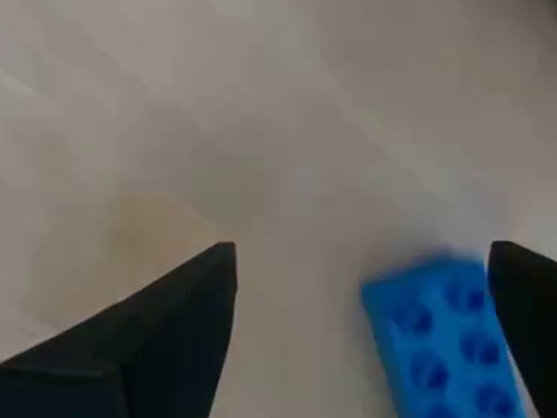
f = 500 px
For alignment with the blue studded plastic brick, the direction of travel is right.
The axial distance from the jaws to the blue studded plastic brick is 1.0 centimetres.
Judging by the wrist camera, the tool tip reaches alignment with the blue studded plastic brick by moving down.
